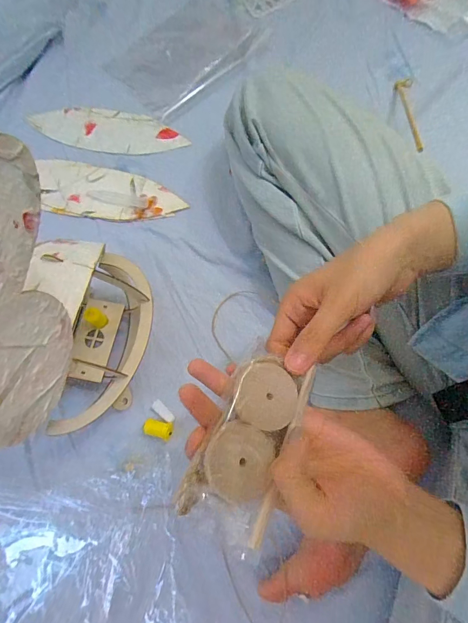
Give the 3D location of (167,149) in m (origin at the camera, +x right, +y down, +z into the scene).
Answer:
(-0.107, -0.261, 0.573)

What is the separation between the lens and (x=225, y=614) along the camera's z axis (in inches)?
14.39

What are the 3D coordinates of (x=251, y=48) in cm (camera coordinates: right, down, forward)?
(2.9, -43.5, 58.7)

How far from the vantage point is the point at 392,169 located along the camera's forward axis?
38.6cm

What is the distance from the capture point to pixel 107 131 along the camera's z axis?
58.6cm

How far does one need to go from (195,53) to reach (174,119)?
4.94 inches

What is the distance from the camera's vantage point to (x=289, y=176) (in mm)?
399

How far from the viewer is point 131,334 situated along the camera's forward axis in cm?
45.0

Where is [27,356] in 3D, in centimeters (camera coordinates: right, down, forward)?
(-14.7, 3.2, 25.4)

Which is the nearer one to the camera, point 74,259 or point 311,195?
point 74,259

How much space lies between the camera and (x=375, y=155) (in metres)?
0.387

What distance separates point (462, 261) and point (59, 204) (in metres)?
0.535

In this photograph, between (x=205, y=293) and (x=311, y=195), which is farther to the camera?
(x=205, y=293)

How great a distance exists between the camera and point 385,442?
38.0 centimetres

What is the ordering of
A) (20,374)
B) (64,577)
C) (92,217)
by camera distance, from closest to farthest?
(20,374), (64,577), (92,217)

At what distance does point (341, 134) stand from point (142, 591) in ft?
1.748

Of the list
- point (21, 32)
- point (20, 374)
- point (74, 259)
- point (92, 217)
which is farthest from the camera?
point (21, 32)

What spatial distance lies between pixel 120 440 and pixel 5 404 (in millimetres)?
212

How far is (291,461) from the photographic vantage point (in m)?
0.229

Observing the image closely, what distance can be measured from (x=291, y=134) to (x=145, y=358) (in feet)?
1.043

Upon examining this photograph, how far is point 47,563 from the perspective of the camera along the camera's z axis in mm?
393

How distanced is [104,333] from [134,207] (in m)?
0.204

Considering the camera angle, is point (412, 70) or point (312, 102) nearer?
point (312, 102)
